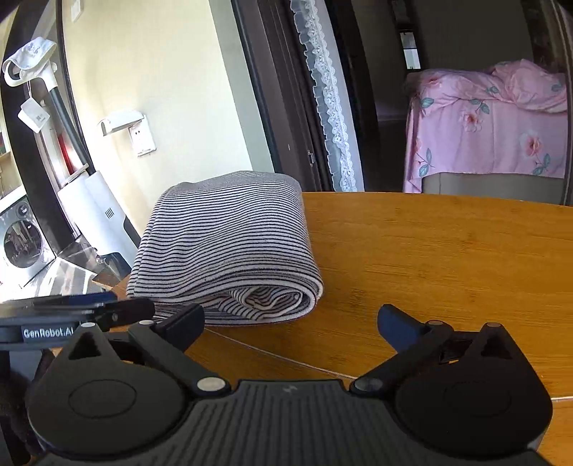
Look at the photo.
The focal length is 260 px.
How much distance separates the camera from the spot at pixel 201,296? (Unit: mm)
192
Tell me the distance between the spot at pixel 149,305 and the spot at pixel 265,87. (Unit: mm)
542
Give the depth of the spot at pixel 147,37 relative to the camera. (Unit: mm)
450
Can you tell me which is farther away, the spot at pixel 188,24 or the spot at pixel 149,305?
spot at pixel 188,24
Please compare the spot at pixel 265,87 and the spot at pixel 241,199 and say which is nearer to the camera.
spot at pixel 241,199
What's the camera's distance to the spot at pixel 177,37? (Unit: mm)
432
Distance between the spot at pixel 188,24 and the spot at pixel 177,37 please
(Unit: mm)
43
